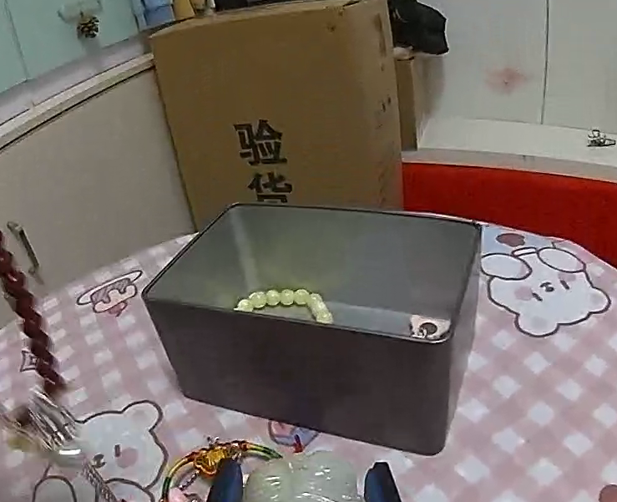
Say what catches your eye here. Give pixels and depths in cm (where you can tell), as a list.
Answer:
- grey tin [320, 372]: 20.9 cm
- pink checked bench [595, 389]: 22.6 cm
- green bead bracelet [286, 301]

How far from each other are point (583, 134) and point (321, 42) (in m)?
0.928

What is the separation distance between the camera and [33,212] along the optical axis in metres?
0.793

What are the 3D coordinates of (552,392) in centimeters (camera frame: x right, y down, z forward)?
(12.2, 6.6, 23.0)

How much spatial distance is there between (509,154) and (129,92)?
3.079ft

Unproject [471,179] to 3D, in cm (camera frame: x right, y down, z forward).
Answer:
(41.9, -19.7, 129.0)

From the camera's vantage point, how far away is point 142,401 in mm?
265

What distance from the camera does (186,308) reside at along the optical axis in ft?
0.724

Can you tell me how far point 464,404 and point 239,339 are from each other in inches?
4.42

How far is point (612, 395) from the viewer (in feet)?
0.722

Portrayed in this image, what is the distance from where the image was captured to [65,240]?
2.847ft

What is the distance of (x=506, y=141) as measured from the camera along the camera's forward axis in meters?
1.356

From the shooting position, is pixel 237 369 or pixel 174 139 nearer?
pixel 237 369

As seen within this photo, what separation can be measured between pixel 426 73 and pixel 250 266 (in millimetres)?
1397

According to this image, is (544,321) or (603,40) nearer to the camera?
(544,321)

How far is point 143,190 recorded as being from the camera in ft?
3.485

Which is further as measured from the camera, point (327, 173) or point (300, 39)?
point (327, 173)

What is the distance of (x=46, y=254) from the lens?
82.5cm
